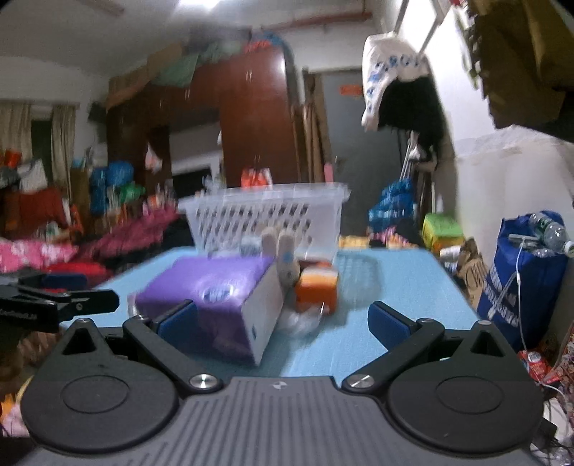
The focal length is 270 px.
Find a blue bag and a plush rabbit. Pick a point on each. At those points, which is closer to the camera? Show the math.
Blue bag: pixel (499, 295), depth ≈ 49.0 cm
Plush rabbit: pixel (282, 248), depth ≈ 29.4 cm
Depths: 29.4 < 49.0
Answer: plush rabbit
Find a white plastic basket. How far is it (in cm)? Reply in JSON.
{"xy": [220, 219], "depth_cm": 41.9}
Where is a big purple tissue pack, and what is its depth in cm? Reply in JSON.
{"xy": [236, 295], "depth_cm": 19.9}
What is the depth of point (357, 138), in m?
2.610
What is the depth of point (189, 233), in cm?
154.4
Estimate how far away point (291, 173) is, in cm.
256.8
